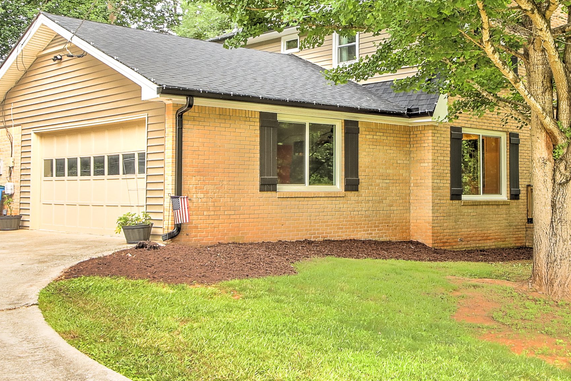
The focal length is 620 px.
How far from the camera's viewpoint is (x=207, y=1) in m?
10.6

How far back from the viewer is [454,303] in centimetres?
758

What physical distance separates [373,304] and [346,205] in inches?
233

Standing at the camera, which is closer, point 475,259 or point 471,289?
point 471,289

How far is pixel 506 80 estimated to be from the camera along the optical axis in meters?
8.92

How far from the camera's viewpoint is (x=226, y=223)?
11411 mm

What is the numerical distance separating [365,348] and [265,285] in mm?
2557

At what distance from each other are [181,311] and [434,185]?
833cm

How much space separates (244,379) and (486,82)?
6297 millimetres

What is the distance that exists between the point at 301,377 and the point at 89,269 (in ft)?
15.4

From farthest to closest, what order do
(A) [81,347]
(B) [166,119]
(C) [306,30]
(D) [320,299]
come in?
(B) [166,119] > (C) [306,30] > (D) [320,299] > (A) [81,347]

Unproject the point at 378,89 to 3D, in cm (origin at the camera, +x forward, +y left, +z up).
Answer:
(1484, -228, 247)

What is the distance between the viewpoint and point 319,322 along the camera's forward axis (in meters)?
6.31

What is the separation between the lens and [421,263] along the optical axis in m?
10.5

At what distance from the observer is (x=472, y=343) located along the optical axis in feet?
19.6

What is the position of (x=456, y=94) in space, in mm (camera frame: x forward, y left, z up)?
(9966, -2849, 1592)

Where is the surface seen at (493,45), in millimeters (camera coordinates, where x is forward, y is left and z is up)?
(7439, -2628, 1837)

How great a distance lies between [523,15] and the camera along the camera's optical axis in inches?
337

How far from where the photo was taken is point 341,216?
13.0 meters

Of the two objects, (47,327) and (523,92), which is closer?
(47,327)

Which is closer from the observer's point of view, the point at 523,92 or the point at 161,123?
the point at 523,92

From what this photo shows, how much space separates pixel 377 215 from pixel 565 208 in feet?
19.3

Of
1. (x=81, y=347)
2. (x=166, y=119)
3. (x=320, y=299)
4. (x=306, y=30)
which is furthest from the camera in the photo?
(x=166, y=119)
